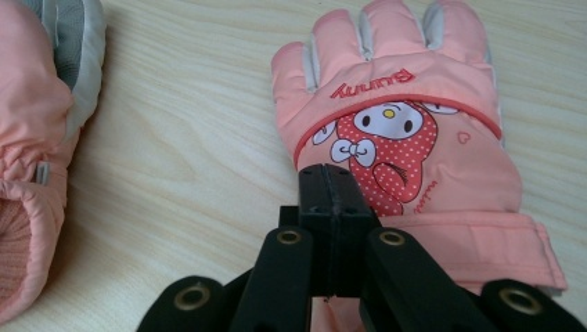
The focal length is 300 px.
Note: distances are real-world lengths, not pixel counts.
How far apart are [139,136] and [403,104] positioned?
15.1 centimetres

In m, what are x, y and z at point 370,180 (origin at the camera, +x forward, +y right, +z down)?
(0.114, 0.029, 0.006)

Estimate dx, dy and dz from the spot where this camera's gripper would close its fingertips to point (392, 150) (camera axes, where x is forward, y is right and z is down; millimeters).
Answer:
(3, 29, -13)

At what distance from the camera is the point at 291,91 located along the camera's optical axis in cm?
16.4

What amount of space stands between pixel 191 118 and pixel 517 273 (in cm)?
17.1

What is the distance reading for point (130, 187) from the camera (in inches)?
6.64

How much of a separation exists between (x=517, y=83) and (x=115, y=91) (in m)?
0.25

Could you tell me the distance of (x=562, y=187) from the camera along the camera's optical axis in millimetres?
148

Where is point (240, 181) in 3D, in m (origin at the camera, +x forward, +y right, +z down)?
(0.164, -0.029, 0.009)

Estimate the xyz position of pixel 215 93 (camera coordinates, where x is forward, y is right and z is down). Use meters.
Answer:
(0.190, -0.049, -0.046)

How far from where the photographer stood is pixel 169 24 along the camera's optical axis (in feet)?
0.72

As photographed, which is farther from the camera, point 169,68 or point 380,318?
point 169,68

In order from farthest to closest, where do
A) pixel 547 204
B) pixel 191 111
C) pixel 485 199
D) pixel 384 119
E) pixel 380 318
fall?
1. pixel 191 111
2. pixel 547 204
3. pixel 384 119
4. pixel 485 199
5. pixel 380 318

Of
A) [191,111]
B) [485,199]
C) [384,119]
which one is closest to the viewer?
[485,199]

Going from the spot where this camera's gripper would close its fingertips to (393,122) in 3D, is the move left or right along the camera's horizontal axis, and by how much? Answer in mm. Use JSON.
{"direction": "right", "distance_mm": 32}

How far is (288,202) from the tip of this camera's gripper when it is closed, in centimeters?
4.8

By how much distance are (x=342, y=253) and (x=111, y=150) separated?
0.16 metres

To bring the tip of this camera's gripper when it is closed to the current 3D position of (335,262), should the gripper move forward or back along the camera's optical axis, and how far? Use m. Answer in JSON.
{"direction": "back", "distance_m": 0.036}

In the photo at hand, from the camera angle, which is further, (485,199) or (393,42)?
(393,42)

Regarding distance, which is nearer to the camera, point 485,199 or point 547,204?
point 485,199

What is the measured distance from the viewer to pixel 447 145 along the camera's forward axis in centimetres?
10.8

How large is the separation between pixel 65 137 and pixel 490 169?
0.20m

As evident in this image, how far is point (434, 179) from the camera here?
0.10 m

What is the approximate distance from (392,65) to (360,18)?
0.05m

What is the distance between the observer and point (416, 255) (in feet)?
0.21

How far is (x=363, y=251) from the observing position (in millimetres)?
76

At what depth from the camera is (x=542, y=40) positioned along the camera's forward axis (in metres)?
0.18
